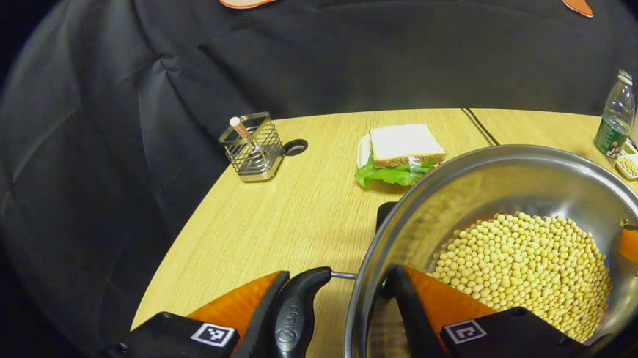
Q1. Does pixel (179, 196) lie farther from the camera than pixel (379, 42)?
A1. yes

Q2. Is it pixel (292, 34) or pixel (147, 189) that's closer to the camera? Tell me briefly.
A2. Pixel (292, 34) is the nearer one.

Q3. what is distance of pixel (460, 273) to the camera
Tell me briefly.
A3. Close to 15.2 centimeters.

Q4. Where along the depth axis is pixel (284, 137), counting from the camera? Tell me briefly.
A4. Around 51.7 centimeters.

